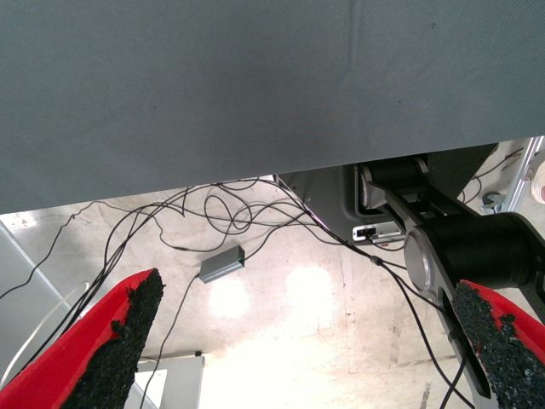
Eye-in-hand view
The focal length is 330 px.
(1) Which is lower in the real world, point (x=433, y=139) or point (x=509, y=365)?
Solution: point (x=433, y=139)
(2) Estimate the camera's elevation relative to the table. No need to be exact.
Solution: roughly 21 centimeters
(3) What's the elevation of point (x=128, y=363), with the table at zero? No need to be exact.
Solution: roughly 17 centimeters
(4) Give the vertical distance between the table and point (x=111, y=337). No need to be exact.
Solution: roughly 17 centimeters
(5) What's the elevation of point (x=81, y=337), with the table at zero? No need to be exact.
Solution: roughly 17 centimeters
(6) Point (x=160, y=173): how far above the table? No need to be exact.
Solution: roughly 0 centimeters
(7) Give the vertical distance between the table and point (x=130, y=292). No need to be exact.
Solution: roughly 15 centimeters
